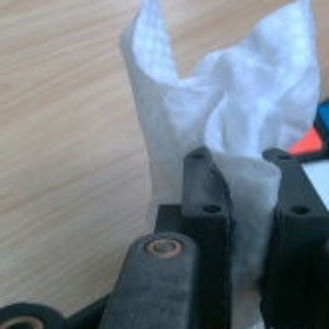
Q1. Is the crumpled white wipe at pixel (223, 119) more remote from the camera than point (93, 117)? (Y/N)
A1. N.

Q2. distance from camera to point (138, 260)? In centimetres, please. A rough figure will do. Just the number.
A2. 7

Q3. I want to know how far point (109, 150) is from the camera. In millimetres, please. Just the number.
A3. 198

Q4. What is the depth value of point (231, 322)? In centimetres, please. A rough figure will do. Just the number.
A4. 8

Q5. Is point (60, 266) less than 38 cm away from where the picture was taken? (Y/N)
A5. Y.

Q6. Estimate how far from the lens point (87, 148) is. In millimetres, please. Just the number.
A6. 197

